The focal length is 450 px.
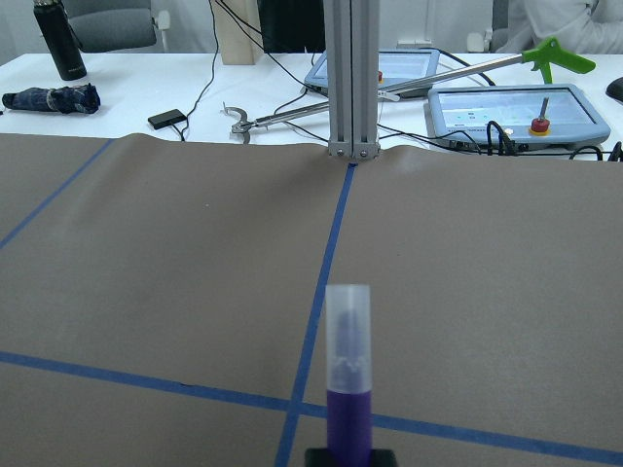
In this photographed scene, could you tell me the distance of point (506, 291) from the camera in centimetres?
43.8

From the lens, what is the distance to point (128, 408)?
0.37 m

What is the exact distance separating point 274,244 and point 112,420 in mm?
240

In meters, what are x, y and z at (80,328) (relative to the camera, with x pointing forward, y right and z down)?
(0.441, -0.228, 0.095)

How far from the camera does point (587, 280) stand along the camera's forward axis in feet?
1.45

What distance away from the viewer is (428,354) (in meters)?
0.39

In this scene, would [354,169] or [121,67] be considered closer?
[354,169]

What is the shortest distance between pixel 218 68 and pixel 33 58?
2.151ft

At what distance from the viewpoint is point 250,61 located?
124.5cm

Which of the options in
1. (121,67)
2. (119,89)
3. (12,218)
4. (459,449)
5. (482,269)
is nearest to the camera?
(459,449)

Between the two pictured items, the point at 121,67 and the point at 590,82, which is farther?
the point at 121,67

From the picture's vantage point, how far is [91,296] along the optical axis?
0.47m

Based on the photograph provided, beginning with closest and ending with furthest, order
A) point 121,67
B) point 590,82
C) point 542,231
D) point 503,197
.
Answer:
point 542,231 < point 503,197 < point 590,82 < point 121,67

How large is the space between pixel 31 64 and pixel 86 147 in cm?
89.4

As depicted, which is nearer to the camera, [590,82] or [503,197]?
[503,197]

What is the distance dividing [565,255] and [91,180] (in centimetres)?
63.2

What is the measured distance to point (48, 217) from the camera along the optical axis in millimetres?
595

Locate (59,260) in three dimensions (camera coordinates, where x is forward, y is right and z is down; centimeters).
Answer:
(52.5, -29.5, 3.3)

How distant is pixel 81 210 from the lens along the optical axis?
60.2 centimetres

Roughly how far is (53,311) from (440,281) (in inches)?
15.64

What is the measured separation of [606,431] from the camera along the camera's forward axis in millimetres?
326

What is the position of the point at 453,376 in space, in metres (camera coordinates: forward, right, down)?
(0.371, 0.117, 0.119)

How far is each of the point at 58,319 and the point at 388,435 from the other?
0.34 m
